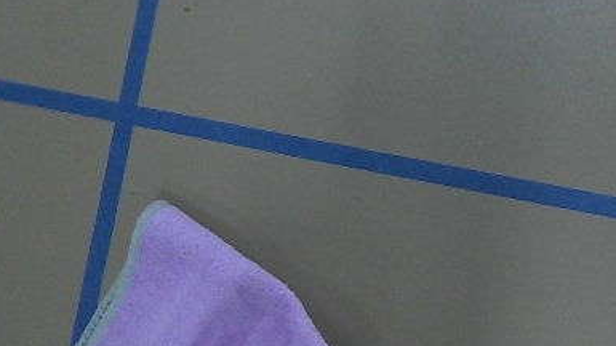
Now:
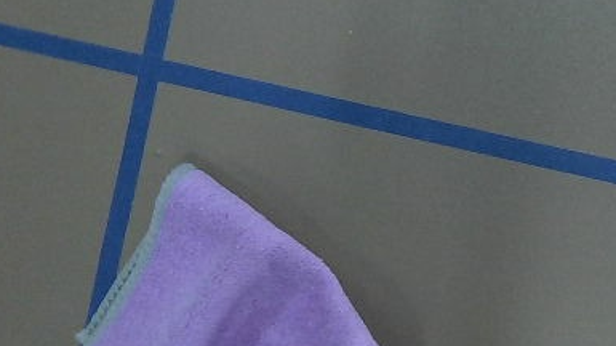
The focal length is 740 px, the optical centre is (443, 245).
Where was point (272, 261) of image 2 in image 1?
[240, 288]
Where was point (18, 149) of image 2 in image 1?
[4, 192]
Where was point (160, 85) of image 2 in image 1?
[136, 130]
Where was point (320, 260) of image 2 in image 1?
[286, 285]
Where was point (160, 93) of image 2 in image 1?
[136, 137]
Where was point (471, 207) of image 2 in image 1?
[423, 232]
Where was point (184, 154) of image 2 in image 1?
[159, 192]
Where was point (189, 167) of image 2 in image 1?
[163, 204]
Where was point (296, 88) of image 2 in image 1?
[260, 128]
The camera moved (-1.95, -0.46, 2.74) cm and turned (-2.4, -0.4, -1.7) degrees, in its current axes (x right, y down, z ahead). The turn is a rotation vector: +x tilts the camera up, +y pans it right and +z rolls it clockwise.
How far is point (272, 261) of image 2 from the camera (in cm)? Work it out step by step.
Same point in image 1: (240, 288)
Lens distortion: small
Corrected for the turn = (240, 288) rotated by (2.4, 0.4, 1.7) degrees = (245, 251)
Disparity in x = 245 - 272 = -27 px
Pixels from centre = 245 - 443 = -198 px
Depth = (focal length * move right - pixels from centre * move ahead) / disparity = (740 * (-1.95) - (-198) * 2.74) / (-27) = (-1443 - (-542.52)) / (-27) = -900.48 / (-27) = 33.4 cm
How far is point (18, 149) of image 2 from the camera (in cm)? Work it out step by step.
Same point in image 1: (4, 192)
Lens distortion: small
Corrected for the turn = (4, 192) rotated by (2.4, 0.4, 1.7) degrees = (11, 148)
Disparity in x = 11 - 18 = -7 px, too small to triangulate
Estimated depth: about 35.3 cm
